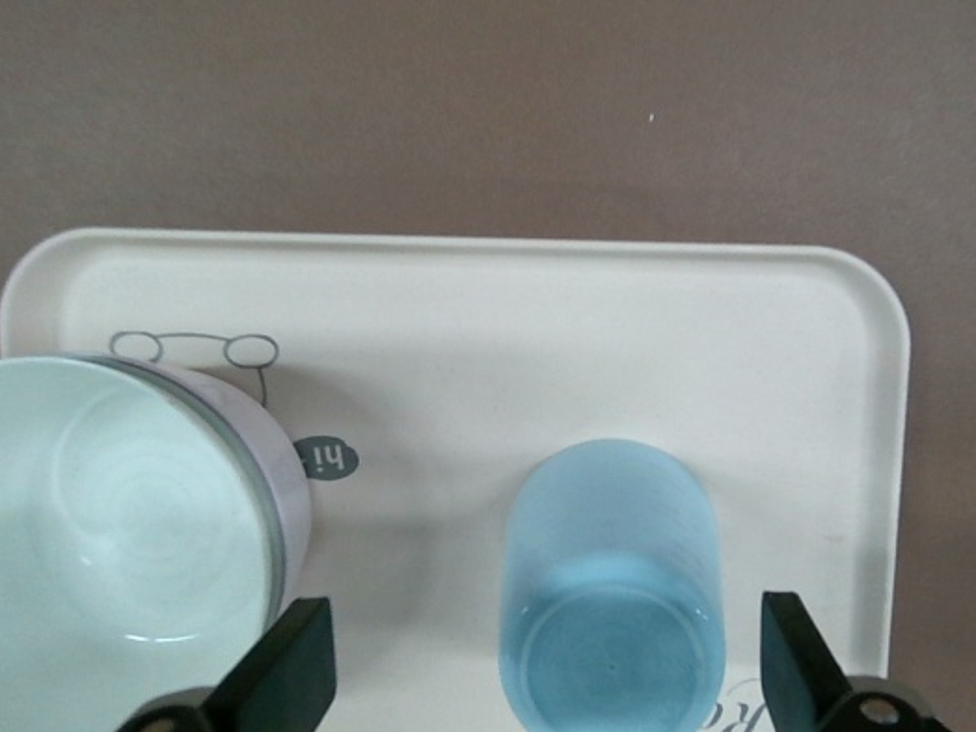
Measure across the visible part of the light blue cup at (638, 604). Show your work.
True size ≈ 5.3 cm
Endpoints: (501, 604), (721, 604)
Size in pixels = 721 - 501 = 220 px
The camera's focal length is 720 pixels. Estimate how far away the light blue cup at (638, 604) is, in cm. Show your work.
Distance = focal length × true size / size in pixels = 720 × 5.3 / 220 = 17.3 cm
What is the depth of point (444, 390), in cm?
25.1
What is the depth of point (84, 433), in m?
0.237
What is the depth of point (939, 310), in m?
0.250
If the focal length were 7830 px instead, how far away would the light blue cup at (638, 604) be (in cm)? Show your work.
Distance = focal length × true size / size in pixels = 7830 × 5.3 / 220 = 188.6 cm
